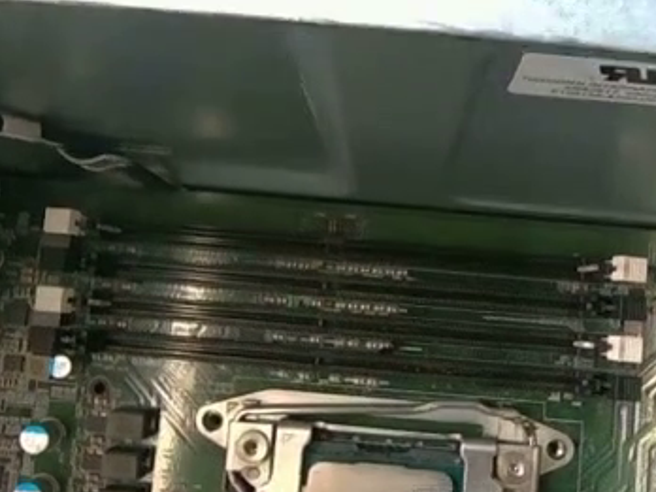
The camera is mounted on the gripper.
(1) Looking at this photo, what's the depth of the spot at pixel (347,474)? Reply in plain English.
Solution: Close to 19.6 centimetres.
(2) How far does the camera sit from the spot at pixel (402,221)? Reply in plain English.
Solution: 20.8 centimetres or so.
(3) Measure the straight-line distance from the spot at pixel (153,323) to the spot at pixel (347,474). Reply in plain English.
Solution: roughly 6.7 centimetres
